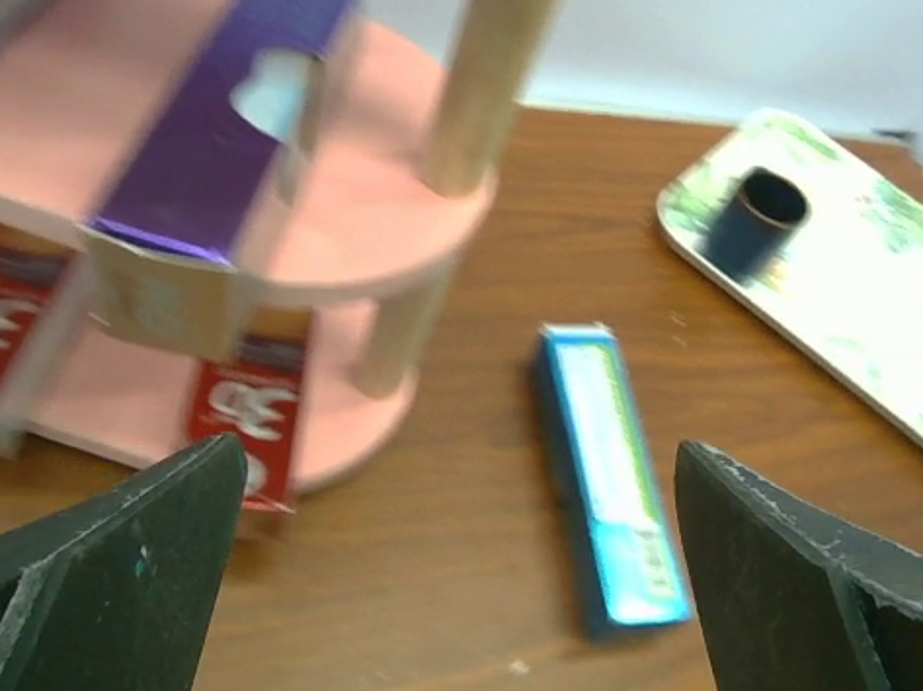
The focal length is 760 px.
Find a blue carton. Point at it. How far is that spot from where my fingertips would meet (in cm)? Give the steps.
Where the fingertips would meet: at (456, 454), depth ≈ 14.8 cm
Blue carton: at (631, 584), depth ≈ 40.7 cm
Ahead = object depth - fingertip depth = 40.7 - 14.8 = 25.9 cm
Right of the fingertips ≈ 7.9 cm
Down from the fingertips ≈ 11.3 cm
Distance = √(ahead² + right² + down²) = √(25.9² + 7.9² + 11.3²) = 29.3 cm
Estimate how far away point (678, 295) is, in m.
0.614
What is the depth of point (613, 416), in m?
0.470
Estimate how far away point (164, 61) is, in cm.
30.9
